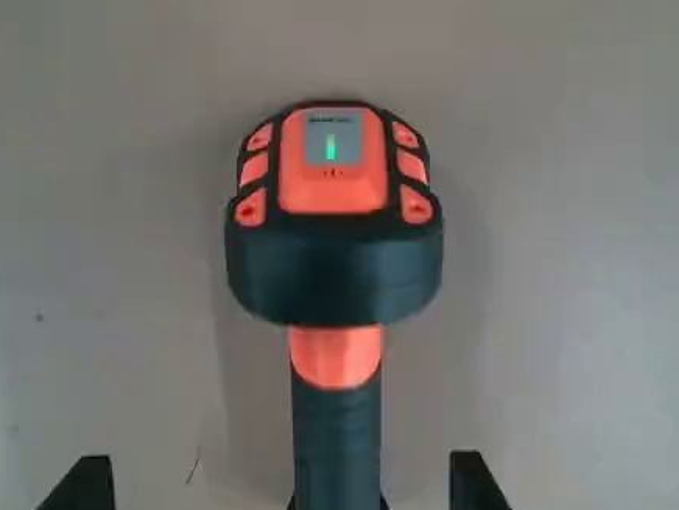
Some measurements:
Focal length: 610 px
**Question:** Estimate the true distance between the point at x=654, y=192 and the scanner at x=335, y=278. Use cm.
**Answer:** 15.9 centimetres

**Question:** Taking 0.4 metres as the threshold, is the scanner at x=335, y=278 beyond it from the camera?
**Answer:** no

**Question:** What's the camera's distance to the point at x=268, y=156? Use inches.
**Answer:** 7.9 inches

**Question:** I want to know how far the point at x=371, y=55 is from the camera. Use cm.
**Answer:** 24.1 centimetres

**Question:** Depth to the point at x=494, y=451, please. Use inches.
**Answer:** 11.0 inches

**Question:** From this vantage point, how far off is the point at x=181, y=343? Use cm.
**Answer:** 26.7 centimetres

